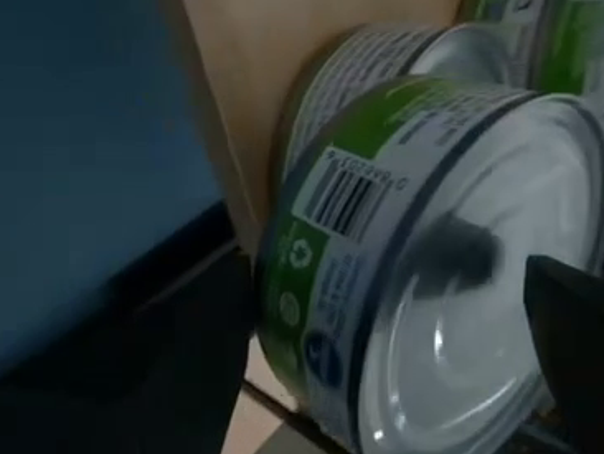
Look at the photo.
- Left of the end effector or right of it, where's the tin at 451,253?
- Right
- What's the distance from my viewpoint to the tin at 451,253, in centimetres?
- 9.9 centimeters
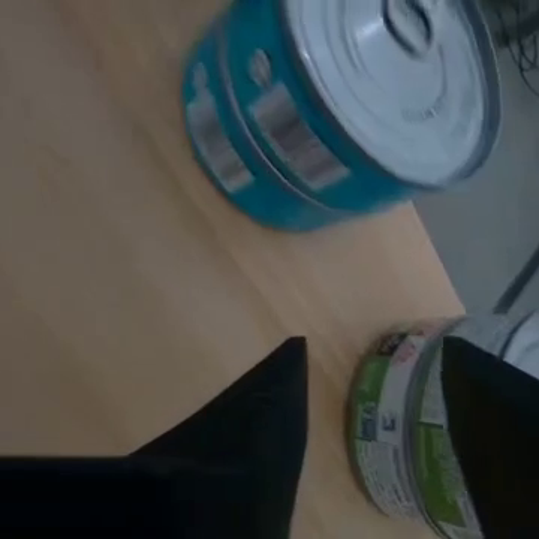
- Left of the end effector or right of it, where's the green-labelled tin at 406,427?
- Right
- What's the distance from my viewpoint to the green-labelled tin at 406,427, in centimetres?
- 15.9 centimeters
